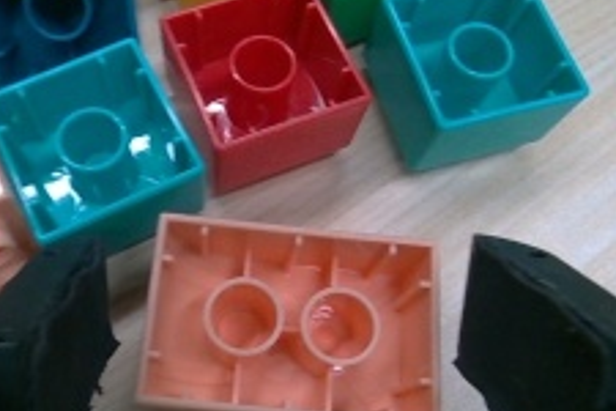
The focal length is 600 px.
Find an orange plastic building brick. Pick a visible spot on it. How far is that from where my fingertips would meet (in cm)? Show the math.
Where the fingertips would meet: at (285, 286), depth ≈ 11.4 cm
Orange plastic building brick: at (294, 310), depth ≈ 10.4 cm
Ahead = object depth − fingertip depth = 10.4 − 11.4 = -1.0 cm
Right of the fingertips ≈ 0.1 cm
Down from the fingertips ≈ 0.4 cm
Straight-line distance = √(ahead² + right² + down²) = √((-1.0)² + 0.1² + 0.4²) = 1.1 cm
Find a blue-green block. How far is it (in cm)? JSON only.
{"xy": [480, 83], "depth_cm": 11.5}
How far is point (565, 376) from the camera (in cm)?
6.3
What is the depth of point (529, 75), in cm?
12.4
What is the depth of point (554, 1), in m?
0.149
